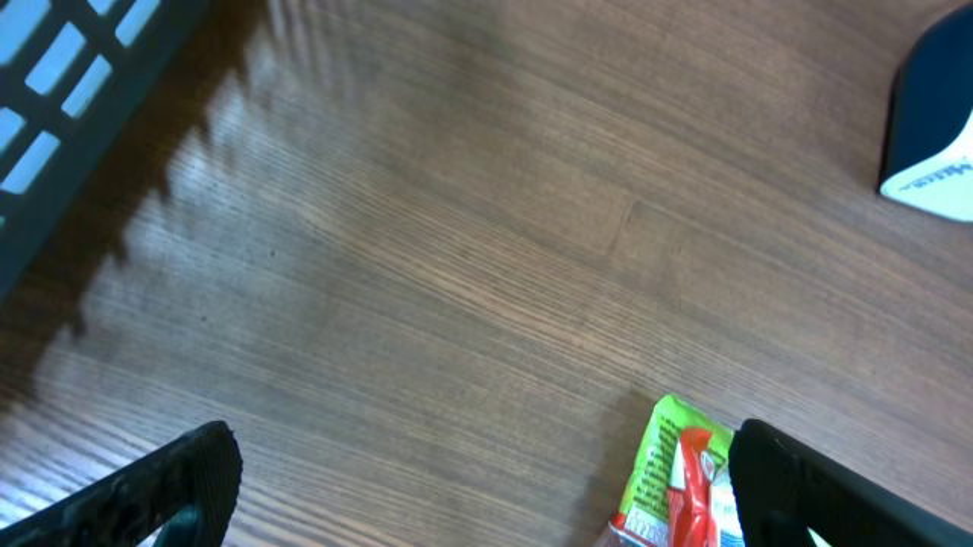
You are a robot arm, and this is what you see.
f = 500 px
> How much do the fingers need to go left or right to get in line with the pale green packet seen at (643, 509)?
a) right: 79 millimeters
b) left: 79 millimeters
a
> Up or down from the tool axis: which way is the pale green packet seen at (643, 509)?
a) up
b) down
b
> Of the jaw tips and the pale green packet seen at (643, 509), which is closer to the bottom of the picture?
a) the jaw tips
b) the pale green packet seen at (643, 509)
b
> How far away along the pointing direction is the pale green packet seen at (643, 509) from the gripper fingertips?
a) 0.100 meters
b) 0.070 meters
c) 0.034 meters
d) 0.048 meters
a
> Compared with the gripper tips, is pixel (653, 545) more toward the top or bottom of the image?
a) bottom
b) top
a
